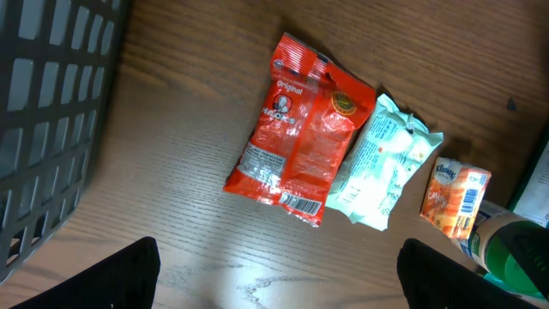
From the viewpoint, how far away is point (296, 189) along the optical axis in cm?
27.8

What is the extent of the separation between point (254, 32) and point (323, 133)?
0.396ft

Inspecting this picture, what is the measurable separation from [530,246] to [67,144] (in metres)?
0.382

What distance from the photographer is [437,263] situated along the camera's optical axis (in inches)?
2.93

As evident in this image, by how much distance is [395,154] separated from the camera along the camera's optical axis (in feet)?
0.938

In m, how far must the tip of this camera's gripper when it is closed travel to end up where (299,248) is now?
0.250

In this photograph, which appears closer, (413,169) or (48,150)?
(48,150)

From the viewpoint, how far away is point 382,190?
0.290 meters

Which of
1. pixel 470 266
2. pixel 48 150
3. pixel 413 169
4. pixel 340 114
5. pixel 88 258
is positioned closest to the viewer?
pixel 48 150

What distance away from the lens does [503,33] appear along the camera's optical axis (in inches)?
11.50

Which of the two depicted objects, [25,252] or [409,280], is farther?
[25,252]

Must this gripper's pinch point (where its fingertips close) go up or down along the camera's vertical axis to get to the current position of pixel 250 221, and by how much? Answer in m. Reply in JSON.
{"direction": "down", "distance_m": 0.043}

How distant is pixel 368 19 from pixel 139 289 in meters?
0.296

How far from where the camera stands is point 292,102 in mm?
257

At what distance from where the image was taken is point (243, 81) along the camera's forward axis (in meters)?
0.283

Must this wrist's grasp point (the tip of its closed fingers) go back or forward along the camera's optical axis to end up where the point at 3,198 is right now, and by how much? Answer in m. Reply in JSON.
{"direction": "forward", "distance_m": 0.054}

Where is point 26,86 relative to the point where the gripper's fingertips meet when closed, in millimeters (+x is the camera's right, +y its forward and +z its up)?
(-126, 45, 69)

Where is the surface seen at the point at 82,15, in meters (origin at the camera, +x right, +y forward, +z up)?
(-0.122, 0.173, 0.088)

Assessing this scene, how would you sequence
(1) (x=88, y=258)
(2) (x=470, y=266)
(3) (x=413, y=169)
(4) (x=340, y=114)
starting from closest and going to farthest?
(4) (x=340, y=114)
(3) (x=413, y=169)
(1) (x=88, y=258)
(2) (x=470, y=266)

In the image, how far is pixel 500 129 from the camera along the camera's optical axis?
316mm

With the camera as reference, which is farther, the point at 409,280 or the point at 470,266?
the point at 470,266

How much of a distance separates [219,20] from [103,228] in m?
0.256

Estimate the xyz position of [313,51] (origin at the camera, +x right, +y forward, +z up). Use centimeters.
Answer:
(3.5, 26.1, 9.7)

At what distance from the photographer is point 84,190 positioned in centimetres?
29.5

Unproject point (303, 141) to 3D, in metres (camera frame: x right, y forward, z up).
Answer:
(0.026, 0.269, 0.013)

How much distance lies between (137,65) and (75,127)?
9.3 centimetres

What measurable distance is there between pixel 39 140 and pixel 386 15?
308mm
